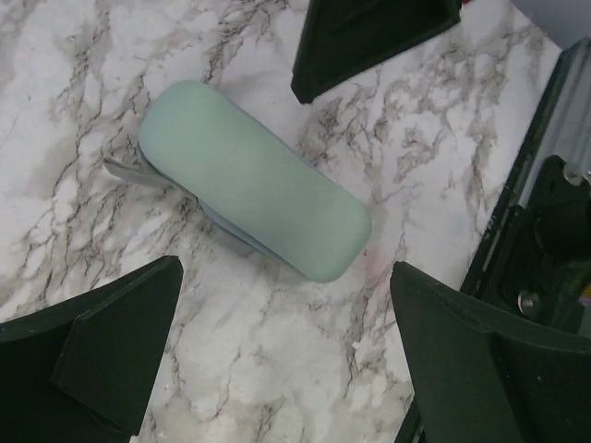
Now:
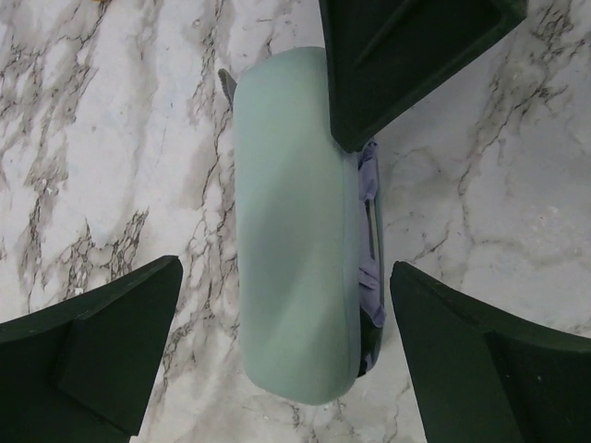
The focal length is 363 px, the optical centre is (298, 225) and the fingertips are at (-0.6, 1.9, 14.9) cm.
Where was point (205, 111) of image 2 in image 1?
[69, 113]
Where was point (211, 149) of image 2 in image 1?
[72, 147]
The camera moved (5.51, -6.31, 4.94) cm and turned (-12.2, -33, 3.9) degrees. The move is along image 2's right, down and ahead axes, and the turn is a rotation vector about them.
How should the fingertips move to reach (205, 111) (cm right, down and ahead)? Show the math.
Same point in image 1: (69, 113)
Lens distortion: small
Corrected for the turn = (69, 113) rotated by (12.2, 33, -3.9) degrees = (287, 55)
Shift in x = 287 - 205 = 82 px
Pixels from centre = 287 - 298 = -11 px
Depth = (focal length · move right - pixels from centre · move ahead) / shift = (363 · 5.51 - (-11) · 4.94) / 82 = (2000.13 - (-54.34)) / 82 = 2054.47 / 82 = 25.1 cm
Right of the camera = (x - centre x) · depth / focal length = (205 - 298) · 25.1 / 363 = -6.4 cm
Down from the camera = (y - centre y) · depth / focal length = (111 - 225) · 25.1 / 363 = -7.9 cm
From the fingertips = (right, down, depth) - fingertips = (-6.4, -7.9, 25.1) - (-0.6, 1.9, 14.9) = (-5.8, -9.8, 10.2) cm
Between the fingers? no
